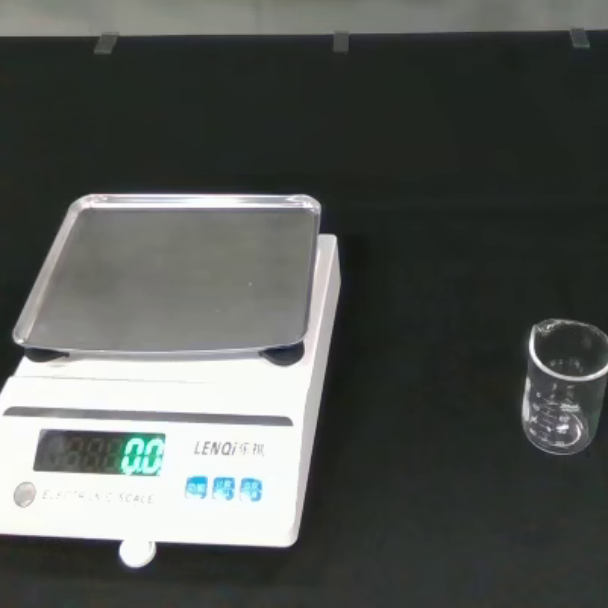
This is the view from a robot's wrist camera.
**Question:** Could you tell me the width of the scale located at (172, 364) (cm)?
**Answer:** Approximately 18.7 cm

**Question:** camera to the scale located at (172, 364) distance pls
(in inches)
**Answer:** Approximately 23.2 in

